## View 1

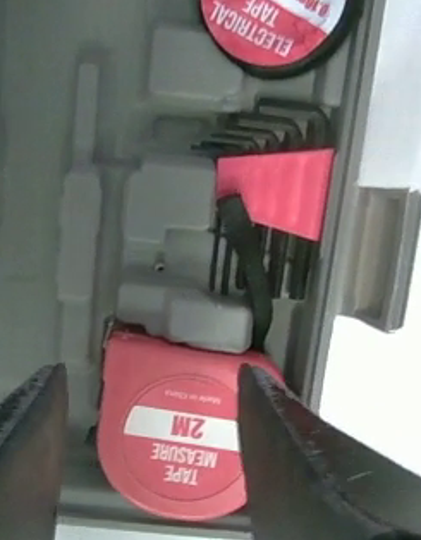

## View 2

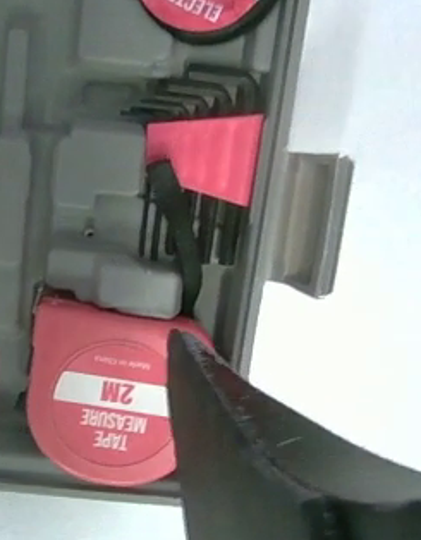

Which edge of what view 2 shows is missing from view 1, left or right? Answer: Right.
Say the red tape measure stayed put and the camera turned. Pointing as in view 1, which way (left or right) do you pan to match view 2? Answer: Right.
